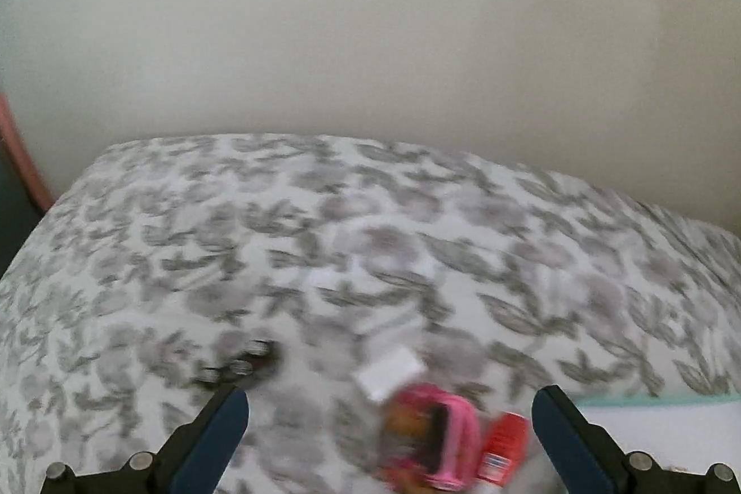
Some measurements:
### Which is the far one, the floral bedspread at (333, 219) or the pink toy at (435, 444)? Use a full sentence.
Checking the floral bedspread at (333, 219) against the pink toy at (435, 444), the farther from the camera turns out to be the floral bedspread.

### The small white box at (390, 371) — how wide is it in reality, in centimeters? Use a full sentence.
A grasp on the small white box at (390, 371) requires a jaw opening of about 2.5 centimeters.

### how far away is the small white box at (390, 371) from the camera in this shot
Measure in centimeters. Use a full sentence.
The range from the camera to the small white box at (390, 371) is 22.3 centimeters.

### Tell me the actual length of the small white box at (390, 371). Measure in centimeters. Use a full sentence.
Taking its longest dimension, the small white box at (390, 371) measures about 4.4 centimeters.

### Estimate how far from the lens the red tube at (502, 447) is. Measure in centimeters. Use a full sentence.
Looking through the camera, the red tube at (502, 447) is about 20.9 centimeters away.

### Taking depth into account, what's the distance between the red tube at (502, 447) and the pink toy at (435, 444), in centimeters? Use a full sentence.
In the real scene, the red tube at (502, 447) and the pink toy at (435, 444) are separated by 5.4 centimeters, point to point.

